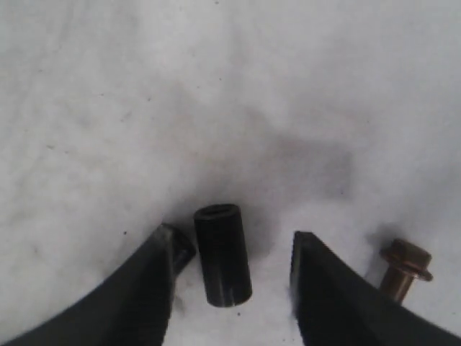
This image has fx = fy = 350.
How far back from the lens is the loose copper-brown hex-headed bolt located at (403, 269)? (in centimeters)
14 cm from the camera.
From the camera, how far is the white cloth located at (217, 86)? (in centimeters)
Estimated at 14 cm.
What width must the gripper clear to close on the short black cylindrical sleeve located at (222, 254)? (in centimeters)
Best guess: 2 cm.
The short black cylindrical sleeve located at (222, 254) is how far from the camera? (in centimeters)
The depth is 13 cm.
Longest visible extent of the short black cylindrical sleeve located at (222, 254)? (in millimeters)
That's around 38 mm.
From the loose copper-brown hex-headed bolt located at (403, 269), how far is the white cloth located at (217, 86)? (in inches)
Somewhere around 4 in.
